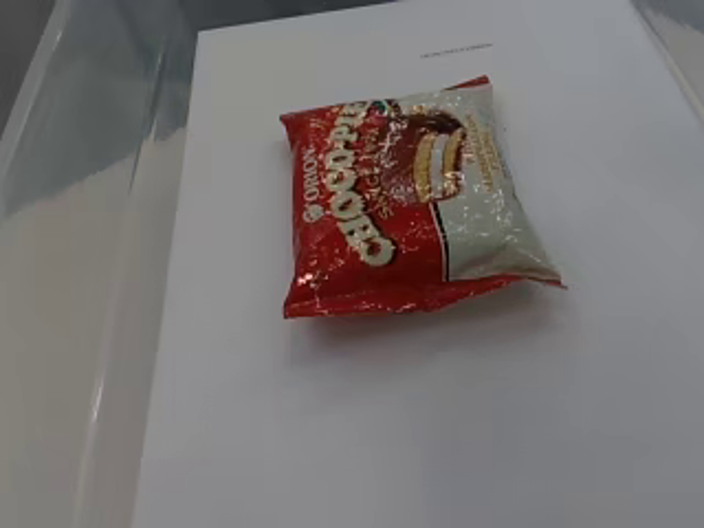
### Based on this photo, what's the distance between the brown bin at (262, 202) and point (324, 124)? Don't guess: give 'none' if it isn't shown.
none

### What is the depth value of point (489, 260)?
222 millimeters.

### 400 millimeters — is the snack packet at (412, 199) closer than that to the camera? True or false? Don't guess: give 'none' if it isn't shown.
True.

